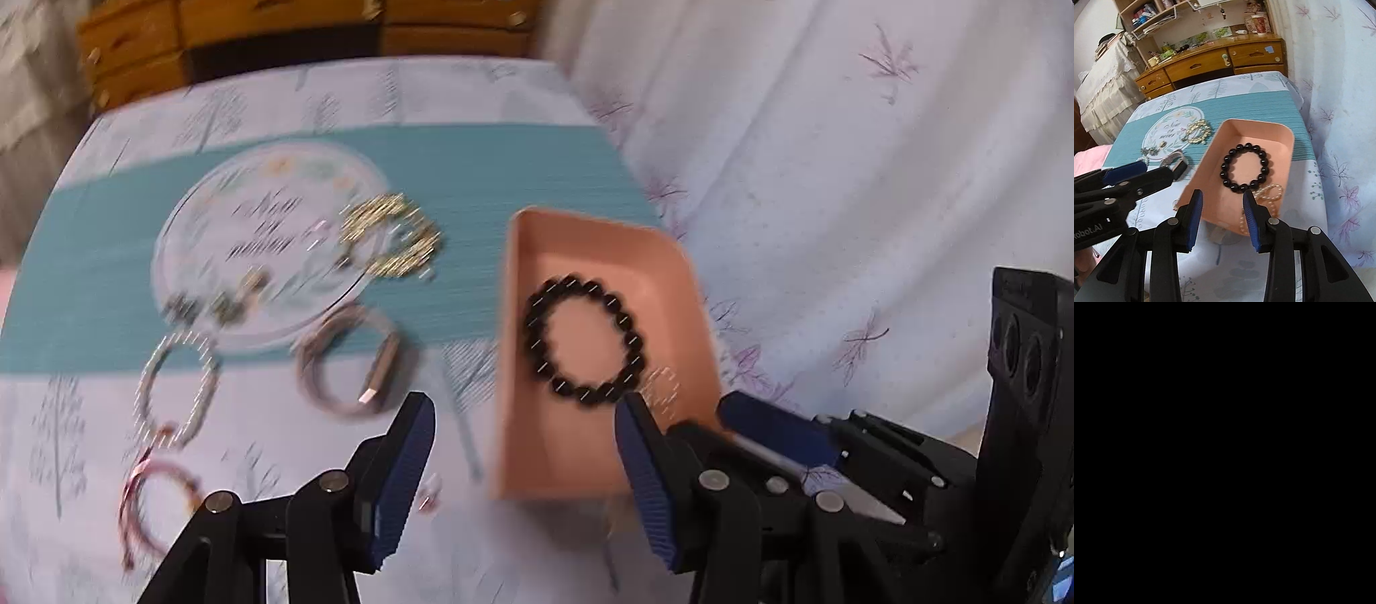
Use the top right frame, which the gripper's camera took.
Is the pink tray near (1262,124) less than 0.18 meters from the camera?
no
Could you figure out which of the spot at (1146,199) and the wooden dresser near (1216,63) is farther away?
It would be the wooden dresser near (1216,63).
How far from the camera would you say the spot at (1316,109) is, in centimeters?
The depth is 42.8 centimeters.
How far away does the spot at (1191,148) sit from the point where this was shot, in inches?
12.1 inches, roughly.
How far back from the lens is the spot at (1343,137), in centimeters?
Roughly 24.2 centimeters from the viewpoint.
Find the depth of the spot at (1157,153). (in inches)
13.1 inches.
